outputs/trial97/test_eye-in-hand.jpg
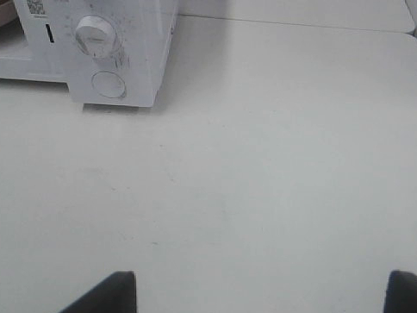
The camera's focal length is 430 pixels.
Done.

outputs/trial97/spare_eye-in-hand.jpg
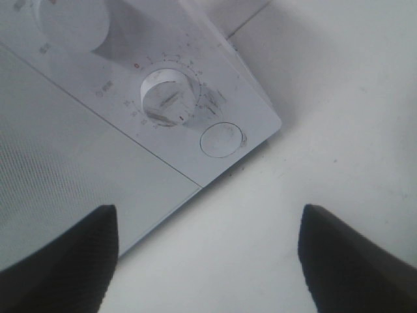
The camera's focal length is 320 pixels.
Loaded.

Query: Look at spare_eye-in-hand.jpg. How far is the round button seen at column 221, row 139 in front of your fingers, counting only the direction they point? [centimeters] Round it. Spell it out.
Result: Fifteen centimetres
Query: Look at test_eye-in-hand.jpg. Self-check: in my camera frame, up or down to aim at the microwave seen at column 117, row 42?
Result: Up
